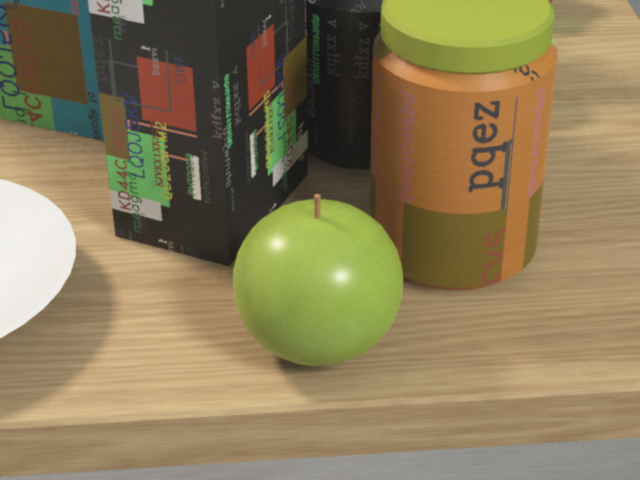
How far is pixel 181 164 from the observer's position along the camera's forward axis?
58.0 cm

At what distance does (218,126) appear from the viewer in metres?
0.560

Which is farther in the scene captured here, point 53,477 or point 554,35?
point 53,477

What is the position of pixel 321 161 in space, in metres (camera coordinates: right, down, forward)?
(0.001, -0.041, 0.678)

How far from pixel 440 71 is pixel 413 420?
14.2cm

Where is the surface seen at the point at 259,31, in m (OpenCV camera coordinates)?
(-0.026, -0.091, 0.572)

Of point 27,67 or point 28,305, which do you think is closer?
point 28,305

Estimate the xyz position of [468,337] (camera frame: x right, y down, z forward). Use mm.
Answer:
(64, 42, 559)

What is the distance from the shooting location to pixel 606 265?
60.2cm

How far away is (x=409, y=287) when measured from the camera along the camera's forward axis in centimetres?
58.9

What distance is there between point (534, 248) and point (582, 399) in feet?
0.286

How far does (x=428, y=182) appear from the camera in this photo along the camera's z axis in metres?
0.551

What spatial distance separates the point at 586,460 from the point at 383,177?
2.907 feet

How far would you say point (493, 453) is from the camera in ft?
4.550

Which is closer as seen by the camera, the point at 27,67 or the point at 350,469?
the point at 27,67

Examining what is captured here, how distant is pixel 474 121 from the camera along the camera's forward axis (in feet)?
1.739

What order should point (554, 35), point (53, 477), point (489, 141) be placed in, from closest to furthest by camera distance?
1. point (489, 141)
2. point (554, 35)
3. point (53, 477)

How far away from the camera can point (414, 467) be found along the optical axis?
137.0 cm

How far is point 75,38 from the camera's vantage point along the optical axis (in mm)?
665

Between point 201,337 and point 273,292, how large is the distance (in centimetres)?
6.5

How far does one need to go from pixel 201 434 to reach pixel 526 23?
21.2 cm

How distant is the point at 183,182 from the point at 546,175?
19.4 centimetres

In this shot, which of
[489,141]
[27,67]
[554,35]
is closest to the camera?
[489,141]
